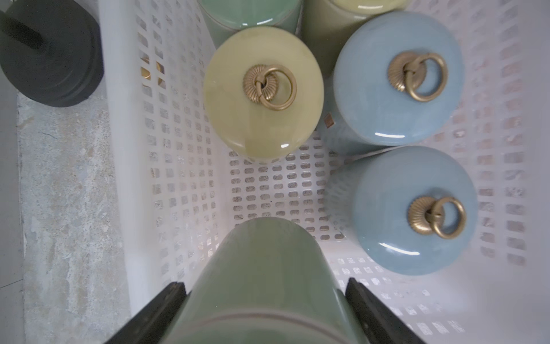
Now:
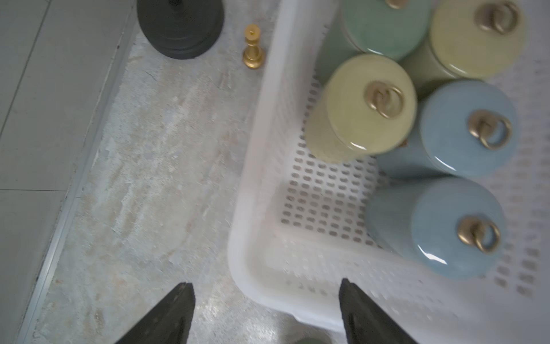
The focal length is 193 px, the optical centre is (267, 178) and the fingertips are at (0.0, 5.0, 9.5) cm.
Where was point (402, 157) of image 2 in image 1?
[337, 135]
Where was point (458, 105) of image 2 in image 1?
[373, 56]
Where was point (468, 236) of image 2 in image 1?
[423, 223]
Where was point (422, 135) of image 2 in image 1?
[340, 109]
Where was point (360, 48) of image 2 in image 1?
[230, 26]
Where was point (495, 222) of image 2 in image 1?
[456, 195]
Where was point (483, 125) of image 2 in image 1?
[407, 74]
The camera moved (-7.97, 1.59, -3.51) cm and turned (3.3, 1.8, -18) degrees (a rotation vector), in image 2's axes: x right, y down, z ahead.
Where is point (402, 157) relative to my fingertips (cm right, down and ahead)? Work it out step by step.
Match in image 1: (337, 135)
Lens distortion: small
With the camera's turn undone = (337, 135) rotated by (-3.3, -1.8, 18) degrees = (338, 169)
Disparity in x = 338 - 402 = -64 px
Pixels from centre = 338 - 267 = 71 px
Depth = (focal length * move right - pixels from centre * move ahead) / disparity = (193 * (-7.97) - 71 * (-3.51)) / (-64) = (-1538.21 - (-249.21)) / (-64) = -1289 / (-64) = 20.1 cm
Right of the camera = (x - centre x) * depth / focal length = (402 - 267) * 20.1 / 193 = 14.1 cm
Down from the camera = (y - centre y) * depth / focal length = (157 - 178) * 20.1 / 193 = -2.2 cm
Offset = (right, down, depth) - fingertips = (14.1, -2.2, 20.1) - (0.0, 5.0, 9.5) = (14.1, -7.2, 10.6) cm
If I closed now, would that point be between the fingertips? no
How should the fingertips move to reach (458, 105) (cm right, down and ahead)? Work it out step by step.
Match in image 1: (373, 56)
Lens distortion: small
With the camera's turn undone = (373, 56) rotated by (-3.3, -1.8, 18) degrees = (392, 108)
Disparity in x = 392 - 458 = -66 px
Pixels from centre = 392 - 267 = 125 px
Depth = (focal length * move right - pixels from centre * move ahead) / disparity = (193 * (-7.97) - 125 * (-3.51)) / (-66) = (-1538.21 - (-438.75)) / (-66) = -1099.46 / (-66) = 16.7 cm
Right of the camera: about 16.6 cm
Down from the camera: about -6.0 cm
Offset = (right, down, depth) - fingertips = (16.6, -6.0, 16.7) - (0.0, 5.0, 9.5) = (16.6, -11.0, 7.2) cm
If I closed now, would that point be between the fingertips? no
